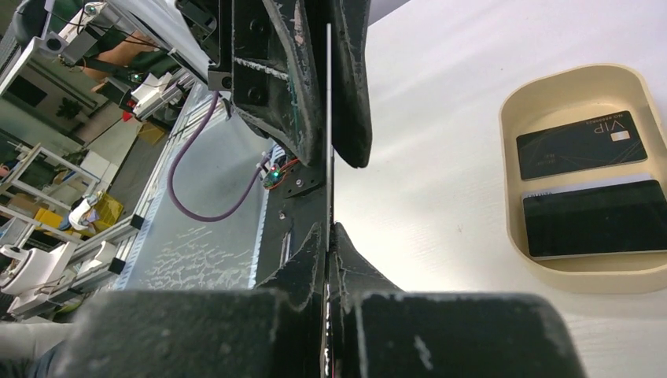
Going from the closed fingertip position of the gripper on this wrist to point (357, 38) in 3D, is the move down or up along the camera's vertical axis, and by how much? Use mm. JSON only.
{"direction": "up", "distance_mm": 74}

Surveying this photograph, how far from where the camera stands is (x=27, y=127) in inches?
152.07

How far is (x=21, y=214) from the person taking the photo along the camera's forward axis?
8.814 feet

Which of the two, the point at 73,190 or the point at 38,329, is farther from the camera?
the point at 73,190

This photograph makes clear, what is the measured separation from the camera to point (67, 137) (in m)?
4.137

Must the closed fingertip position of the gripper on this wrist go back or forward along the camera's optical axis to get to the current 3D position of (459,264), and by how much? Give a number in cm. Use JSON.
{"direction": "forward", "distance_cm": 15.1}

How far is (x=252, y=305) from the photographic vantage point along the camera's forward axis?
33 mm

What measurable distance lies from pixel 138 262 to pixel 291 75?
0.679m

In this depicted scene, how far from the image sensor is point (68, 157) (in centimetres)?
400.4

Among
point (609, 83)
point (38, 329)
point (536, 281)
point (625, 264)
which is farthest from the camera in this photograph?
point (38, 329)

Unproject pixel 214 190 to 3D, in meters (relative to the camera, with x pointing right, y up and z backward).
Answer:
(-0.224, -0.001, -0.649)

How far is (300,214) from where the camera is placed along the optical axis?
1.500ft

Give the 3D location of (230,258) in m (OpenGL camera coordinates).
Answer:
(-0.147, -0.099, -0.493)

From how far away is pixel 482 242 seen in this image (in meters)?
0.300

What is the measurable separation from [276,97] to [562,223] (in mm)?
240

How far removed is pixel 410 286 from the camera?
1.037 feet

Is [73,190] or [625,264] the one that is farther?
[73,190]

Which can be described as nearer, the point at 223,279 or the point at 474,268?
the point at 474,268

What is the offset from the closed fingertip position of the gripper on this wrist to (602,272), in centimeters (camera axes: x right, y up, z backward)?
(16.8, -3.4, -5.7)

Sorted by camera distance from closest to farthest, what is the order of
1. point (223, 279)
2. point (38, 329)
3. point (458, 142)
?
point (458, 142)
point (223, 279)
point (38, 329)

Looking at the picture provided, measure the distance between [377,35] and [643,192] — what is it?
50.0 centimetres

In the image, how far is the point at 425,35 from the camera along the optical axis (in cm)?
53.3

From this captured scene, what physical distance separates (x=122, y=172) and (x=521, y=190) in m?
4.307

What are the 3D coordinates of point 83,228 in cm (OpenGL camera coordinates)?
(-177.0, -27.4, -240.4)

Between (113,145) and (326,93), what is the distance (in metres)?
4.824

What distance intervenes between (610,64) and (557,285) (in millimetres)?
189

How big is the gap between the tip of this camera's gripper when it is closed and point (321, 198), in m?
0.301
